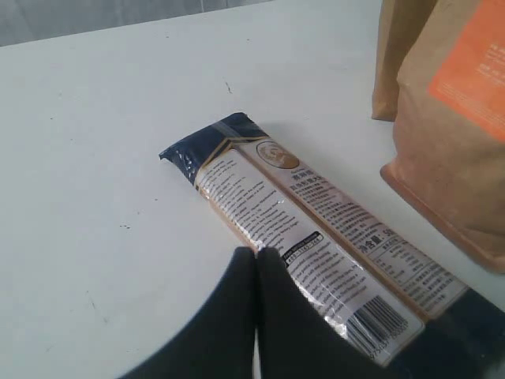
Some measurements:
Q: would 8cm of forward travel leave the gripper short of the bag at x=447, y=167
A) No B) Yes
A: B) Yes
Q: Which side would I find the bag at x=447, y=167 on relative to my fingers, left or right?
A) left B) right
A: B) right
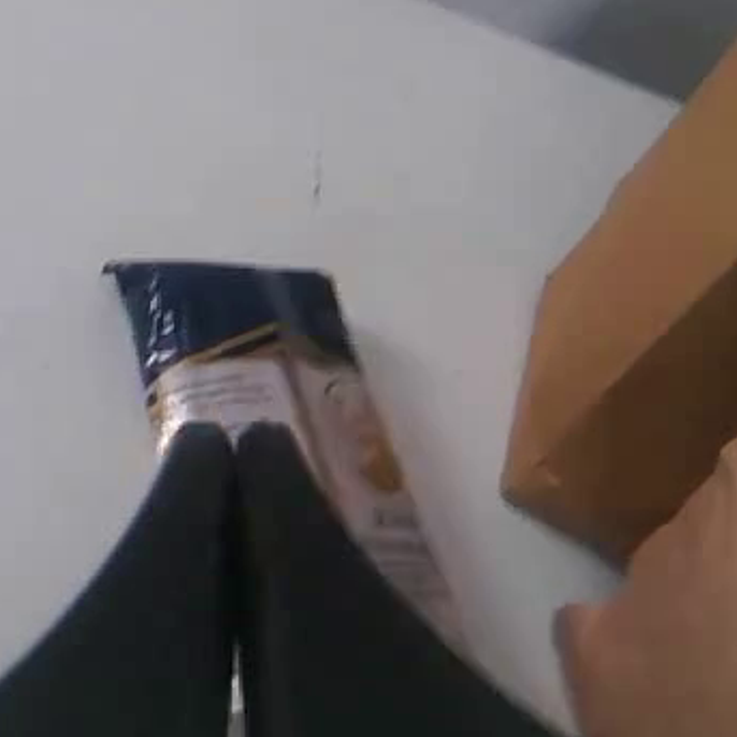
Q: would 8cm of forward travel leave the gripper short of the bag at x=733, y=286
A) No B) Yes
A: B) Yes
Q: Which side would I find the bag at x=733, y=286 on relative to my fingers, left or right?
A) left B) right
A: B) right
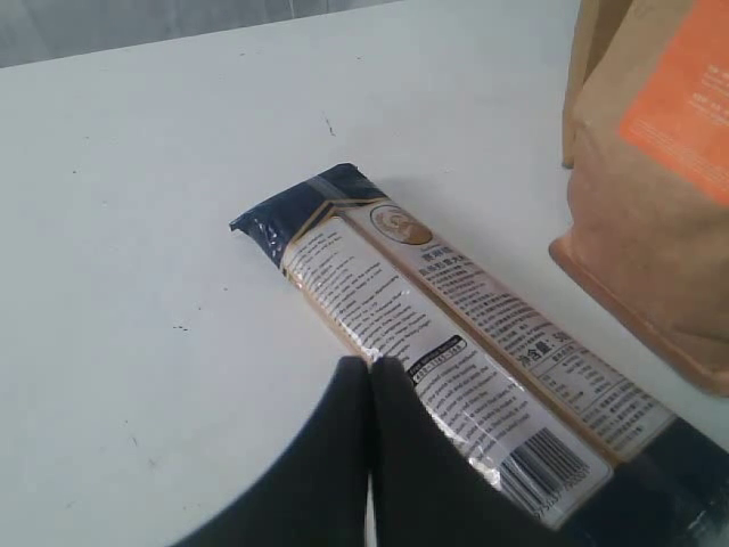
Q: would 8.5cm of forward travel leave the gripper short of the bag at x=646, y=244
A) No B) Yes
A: B) Yes
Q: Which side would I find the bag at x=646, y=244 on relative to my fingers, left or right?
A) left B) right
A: B) right
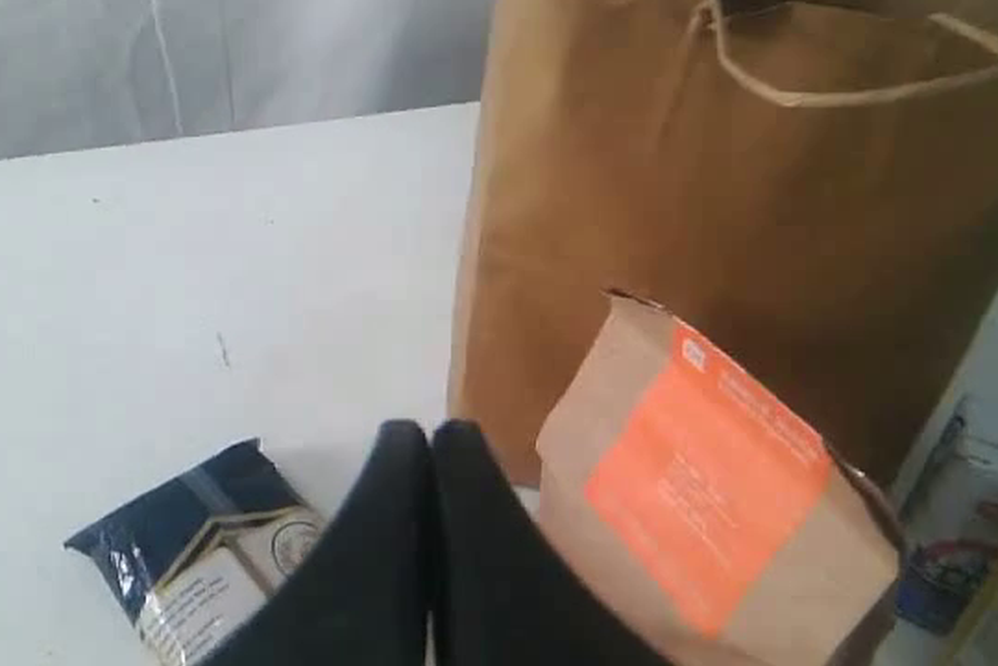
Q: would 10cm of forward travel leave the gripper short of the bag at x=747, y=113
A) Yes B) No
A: A) Yes
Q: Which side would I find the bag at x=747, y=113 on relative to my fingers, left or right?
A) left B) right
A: B) right
